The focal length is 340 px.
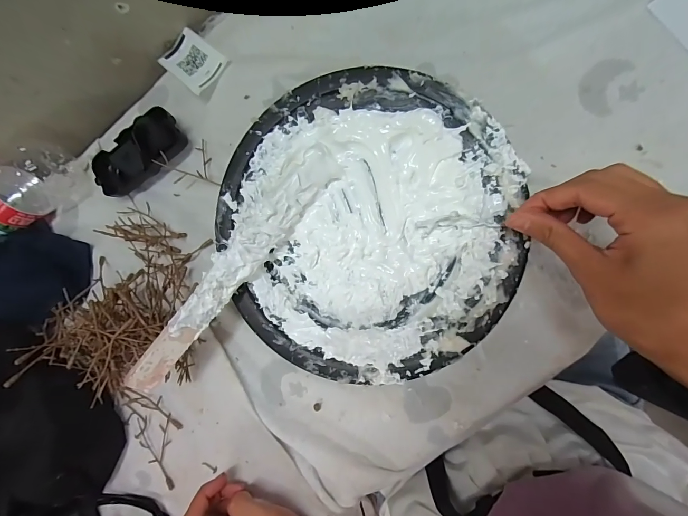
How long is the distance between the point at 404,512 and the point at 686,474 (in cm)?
29.1

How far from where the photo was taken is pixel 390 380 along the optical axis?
0.946 ft

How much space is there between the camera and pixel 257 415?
0.340m

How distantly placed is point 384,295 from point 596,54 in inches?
11.79

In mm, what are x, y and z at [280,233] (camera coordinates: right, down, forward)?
(-57, -21, 302)

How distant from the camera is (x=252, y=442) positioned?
0.346 m

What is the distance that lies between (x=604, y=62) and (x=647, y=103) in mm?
54

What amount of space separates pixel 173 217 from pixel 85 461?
28.4 cm

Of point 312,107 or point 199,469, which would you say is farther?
point 199,469

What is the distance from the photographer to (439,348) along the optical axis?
280 millimetres

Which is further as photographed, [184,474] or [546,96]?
[184,474]

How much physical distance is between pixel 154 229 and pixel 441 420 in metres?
0.358

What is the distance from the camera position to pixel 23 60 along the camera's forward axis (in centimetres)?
31.3

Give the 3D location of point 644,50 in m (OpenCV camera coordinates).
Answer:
(0.271, -0.187, 0.305)

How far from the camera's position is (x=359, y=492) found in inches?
12.98

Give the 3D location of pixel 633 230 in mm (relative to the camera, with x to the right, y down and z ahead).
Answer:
(166, -16, 194)

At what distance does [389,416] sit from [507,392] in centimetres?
11.2

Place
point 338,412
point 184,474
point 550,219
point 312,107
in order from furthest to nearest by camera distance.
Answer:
point 184,474, point 338,412, point 312,107, point 550,219

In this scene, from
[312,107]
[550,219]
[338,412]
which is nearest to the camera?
[550,219]

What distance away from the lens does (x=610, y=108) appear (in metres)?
0.309

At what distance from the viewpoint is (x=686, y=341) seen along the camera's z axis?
7.61 inches

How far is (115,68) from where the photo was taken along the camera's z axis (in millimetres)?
367
